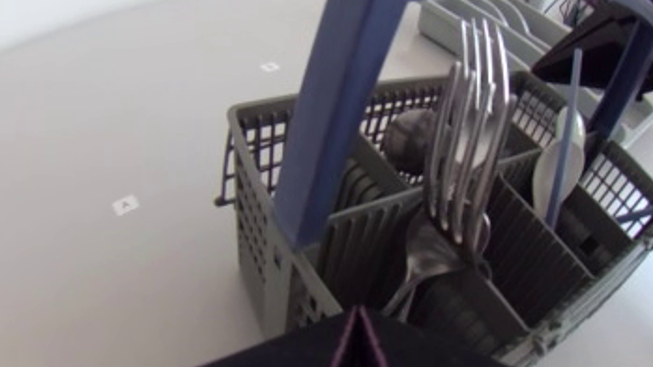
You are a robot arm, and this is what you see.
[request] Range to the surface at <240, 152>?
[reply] 17.2 centimeters.
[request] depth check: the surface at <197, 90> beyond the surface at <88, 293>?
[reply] Yes.
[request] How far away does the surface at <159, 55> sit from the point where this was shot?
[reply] 44.8 centimeters.
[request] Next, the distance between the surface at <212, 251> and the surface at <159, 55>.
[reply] 28.6 centimeters.
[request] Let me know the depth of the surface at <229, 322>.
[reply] 23.6 centimeters.
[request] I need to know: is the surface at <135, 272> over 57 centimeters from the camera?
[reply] No.
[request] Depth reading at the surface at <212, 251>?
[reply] 27.0 centimeters.
